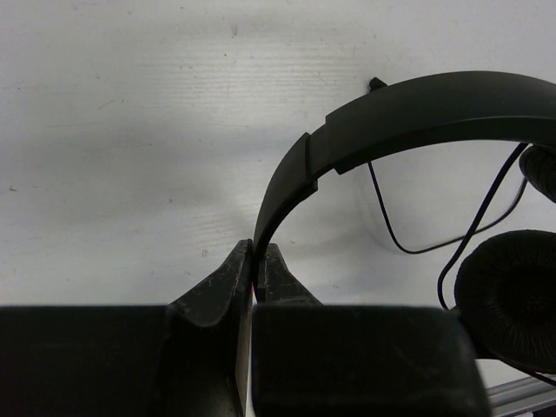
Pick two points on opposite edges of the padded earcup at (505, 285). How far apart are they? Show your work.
Actual size ≈ 6.4 cm
Opposite edges: (505, 233), (505, 361)
Size in pixels = 361 - 233 = 128 px
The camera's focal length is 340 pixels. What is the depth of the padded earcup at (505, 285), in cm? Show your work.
Depth = focal length · actual size / size in pixels = 340 · 6.4 / 128 = 17.0 cm
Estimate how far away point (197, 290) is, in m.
0.092
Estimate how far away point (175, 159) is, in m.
0.228
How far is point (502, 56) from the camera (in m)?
0.263
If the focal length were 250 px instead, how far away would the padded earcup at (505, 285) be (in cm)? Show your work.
Depth = focal length · actual size / size in pixels = 250 · 6.4 / 128 = 12.5 cm
